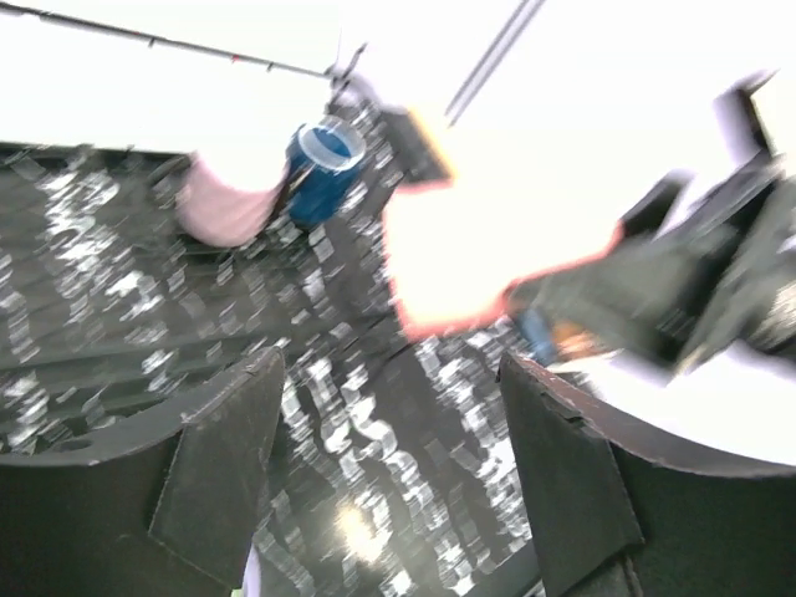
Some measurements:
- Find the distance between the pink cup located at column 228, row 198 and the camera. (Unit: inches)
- 17.7in
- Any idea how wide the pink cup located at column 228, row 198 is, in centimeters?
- 8.3cm
